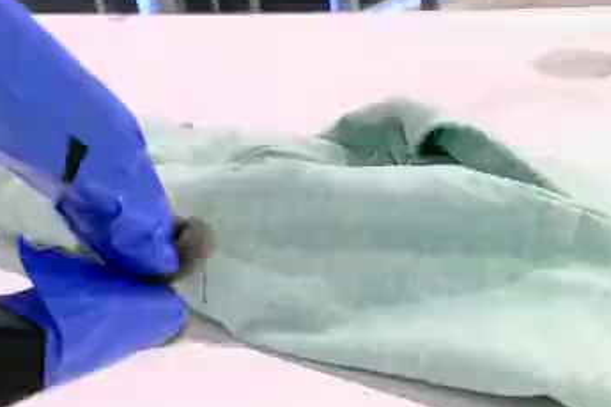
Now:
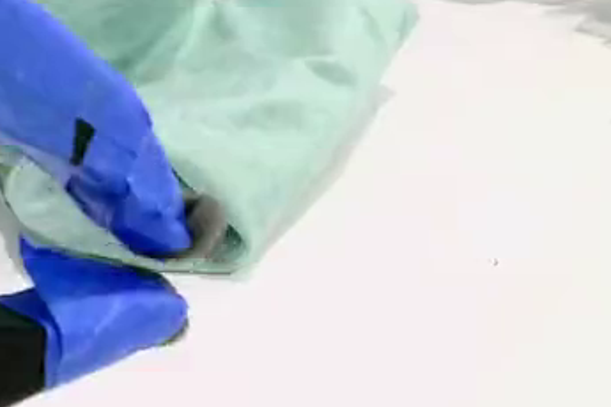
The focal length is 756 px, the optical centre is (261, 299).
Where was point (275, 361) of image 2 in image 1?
out of view
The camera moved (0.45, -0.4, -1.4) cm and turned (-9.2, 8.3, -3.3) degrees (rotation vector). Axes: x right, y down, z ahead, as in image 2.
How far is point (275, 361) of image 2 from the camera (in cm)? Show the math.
In image 1: out of view, so can't triangulate
Estimated depth ~ 19.8 cm
